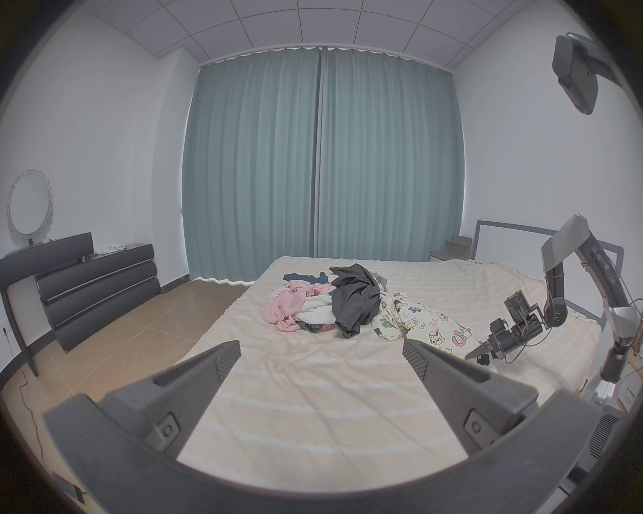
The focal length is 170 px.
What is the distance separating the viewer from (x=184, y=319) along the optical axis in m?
1.13

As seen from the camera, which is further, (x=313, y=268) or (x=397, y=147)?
(x=397, y=147)

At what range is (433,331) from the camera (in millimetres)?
436

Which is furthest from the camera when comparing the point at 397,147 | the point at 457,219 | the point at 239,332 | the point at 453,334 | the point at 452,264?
the point at 457,219

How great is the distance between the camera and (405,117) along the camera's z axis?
143.6cm

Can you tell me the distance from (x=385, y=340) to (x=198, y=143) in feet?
8.07

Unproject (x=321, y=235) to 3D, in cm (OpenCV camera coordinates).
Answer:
(2.1, -21.7, 175.3)

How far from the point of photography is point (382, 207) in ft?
5.50

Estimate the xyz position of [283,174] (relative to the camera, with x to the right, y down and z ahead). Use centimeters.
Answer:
(-36.0, -82.4, 161.2)

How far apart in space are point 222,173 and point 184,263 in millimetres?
1180

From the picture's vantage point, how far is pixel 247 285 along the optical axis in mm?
1902

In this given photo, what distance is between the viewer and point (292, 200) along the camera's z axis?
167.1cm

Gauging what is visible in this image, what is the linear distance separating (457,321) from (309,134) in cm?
187.8

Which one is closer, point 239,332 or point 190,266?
point 239,332

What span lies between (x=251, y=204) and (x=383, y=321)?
166.4 cm

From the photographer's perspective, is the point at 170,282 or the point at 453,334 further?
the point at 170,282

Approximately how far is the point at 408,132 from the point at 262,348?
2194mm

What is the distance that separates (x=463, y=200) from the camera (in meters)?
1.62

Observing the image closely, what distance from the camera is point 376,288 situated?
1.850 ft

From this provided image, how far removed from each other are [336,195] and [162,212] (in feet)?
6.08

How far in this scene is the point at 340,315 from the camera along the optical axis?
495mm

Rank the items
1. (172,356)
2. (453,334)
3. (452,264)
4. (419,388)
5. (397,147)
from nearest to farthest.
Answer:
(419,388)
(453,334)
(172,356)
(452,264)
(397,147)

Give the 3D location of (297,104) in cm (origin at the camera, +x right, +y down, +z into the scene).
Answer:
(-22.8, -157.9, 142.6)
